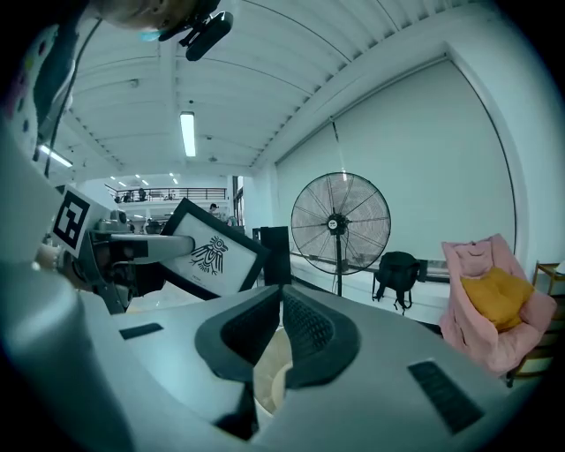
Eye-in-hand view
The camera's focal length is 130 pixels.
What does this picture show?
A fisheye view from a robotic gripper in a large white industrial-style room, with a framed drawing tilted at the left and a fan, a dark backpack and a pink chair toward the right.
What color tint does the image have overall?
It has a cool, bluish-green tint.
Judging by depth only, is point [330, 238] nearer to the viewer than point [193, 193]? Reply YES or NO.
YES
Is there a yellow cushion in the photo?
Yes, there is a yellow cushion on the pink chair.
